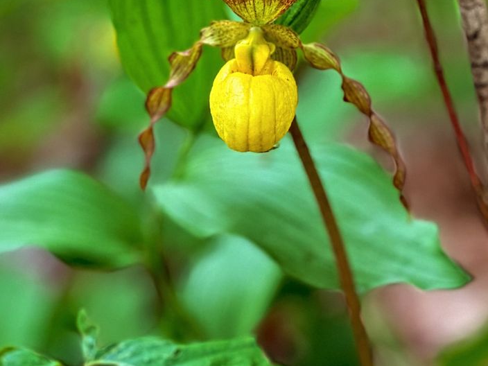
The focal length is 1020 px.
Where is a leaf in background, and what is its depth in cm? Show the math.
Position in the image: (297, 220)
Edge pixels: (156, 187), (466, 276)
Size in pixels = √((466 − 156)² + (276 − 187)²) = 323 px
True size ≈ 10.7 cm
Distance = focal length × true size ÷ size in pixels = 1020 × 10.7 ÷ 323 = 33.8 cm
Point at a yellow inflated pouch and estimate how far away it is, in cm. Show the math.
Position in the image: (253, 96)
Edge pixels: (249, 150), (257, 27)
Size in pixels = √((257 − 249)² + (150 − 27)²) = 123 px
True size ≈ 3.1 cm
Distance = focal length × true size ÷ size in pixels = 1020 × 3.1 ÷ 123 = 25.7 cm
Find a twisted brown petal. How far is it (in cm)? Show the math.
Position in the image: (364, 107)
Edge pixels: (315, 43), (408, 208)
Size in pixels = √((408 − 315)² + (208 − 43)²) = 189 px
True size ≈ 5.2 cm
Distance = focal length × true size ÷ size in pixels = 1020 × 5.2 ÷ 189 = 28.1 cm
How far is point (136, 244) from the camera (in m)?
0.37
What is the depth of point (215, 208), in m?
0.34
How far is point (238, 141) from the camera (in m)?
0.26
